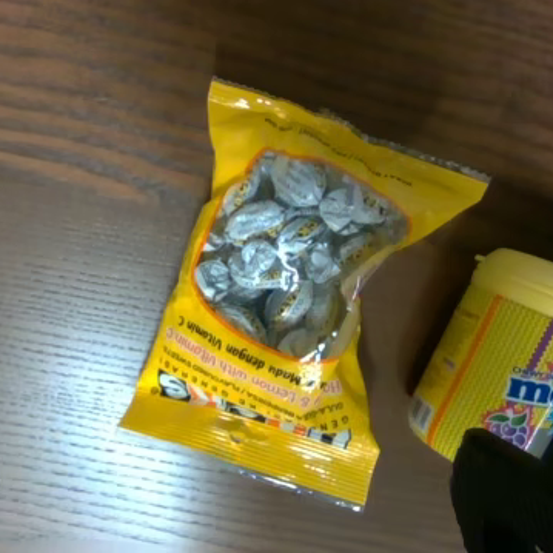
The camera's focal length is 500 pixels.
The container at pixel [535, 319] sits 16.2cm from the gripper's fingertips.
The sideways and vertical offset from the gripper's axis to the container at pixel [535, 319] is 12.5cm to the right and 3.0cm down.
